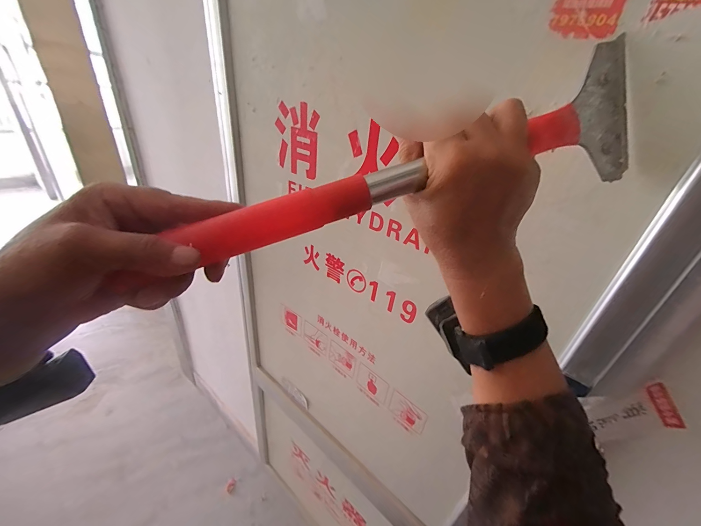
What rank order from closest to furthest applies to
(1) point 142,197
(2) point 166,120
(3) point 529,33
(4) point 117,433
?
(1) point 142,197 → (3) point 529,33 → (2) point 166,120 → (4) point 117,433

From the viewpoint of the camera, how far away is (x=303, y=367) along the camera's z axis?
72.0 centimetres

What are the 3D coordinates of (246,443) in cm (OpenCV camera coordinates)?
(-47.9, 83.3, 138.7)

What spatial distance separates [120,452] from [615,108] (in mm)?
2075

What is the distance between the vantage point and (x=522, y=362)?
0.684ft

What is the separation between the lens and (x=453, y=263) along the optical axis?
21.6 centimetres

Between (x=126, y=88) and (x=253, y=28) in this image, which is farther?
(x=126, y=88)

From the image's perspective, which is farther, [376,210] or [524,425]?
[376,210]

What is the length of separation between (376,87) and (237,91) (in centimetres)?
27.6

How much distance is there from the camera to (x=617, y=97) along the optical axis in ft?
0.74

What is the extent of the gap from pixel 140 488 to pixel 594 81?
183.1 centimetres

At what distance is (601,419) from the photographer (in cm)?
30.2

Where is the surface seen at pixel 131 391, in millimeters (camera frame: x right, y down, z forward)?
(-1167, 688, 1607)

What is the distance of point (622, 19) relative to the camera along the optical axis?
22.1 cm

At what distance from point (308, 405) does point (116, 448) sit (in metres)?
1.35

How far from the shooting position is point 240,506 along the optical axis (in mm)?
1238

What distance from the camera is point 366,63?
35.6cm

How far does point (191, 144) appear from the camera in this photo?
0.86m

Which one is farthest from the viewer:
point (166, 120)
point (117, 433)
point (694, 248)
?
point (117, 433)

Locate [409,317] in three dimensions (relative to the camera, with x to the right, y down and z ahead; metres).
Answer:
(0.087, 0.081, 0.444)

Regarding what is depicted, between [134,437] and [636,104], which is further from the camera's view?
[134,437]

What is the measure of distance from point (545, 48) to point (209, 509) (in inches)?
65.65

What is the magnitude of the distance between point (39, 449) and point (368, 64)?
6.478 feet
